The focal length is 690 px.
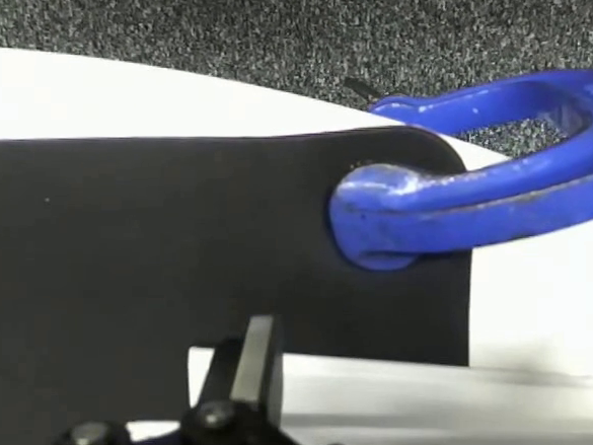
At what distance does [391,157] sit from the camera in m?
0.176

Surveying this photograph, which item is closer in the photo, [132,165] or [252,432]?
[252,432]

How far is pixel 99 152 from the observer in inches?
7.35

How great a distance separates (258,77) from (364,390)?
75.7cm

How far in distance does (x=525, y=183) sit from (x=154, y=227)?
0.098 m

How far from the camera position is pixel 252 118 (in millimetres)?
184

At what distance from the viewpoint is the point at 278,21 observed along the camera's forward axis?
0.884m

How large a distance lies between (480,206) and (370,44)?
76.2cm

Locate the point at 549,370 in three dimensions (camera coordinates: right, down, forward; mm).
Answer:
(73, 43, 195)

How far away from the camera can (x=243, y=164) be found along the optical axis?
18.1 centimetres

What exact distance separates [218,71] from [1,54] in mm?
729

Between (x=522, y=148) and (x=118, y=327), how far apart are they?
78.8 centimetres

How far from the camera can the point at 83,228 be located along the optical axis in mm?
195

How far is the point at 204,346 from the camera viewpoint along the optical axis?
0.203m

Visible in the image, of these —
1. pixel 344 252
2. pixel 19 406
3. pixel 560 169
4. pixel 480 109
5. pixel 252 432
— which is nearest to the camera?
pixel 252 432

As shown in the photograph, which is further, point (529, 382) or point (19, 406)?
point (19, 406)

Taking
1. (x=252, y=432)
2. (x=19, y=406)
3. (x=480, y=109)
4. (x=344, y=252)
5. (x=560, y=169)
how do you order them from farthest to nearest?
1. (x=480, y=109)
2. (x=19, y=406)
3. (x=344, y=252)
4. (x=560, y=169)
5. (x=252, y=432)

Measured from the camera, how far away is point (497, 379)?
0.639 ft

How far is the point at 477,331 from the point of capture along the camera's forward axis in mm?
193

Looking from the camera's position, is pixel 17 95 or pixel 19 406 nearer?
pixel 17 95

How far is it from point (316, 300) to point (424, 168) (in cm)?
4.8

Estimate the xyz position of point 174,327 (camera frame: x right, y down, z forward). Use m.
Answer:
(-0.035, 0.031, 0.202)

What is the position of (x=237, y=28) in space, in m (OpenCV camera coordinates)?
(-0.072, -0.244, 0.894)
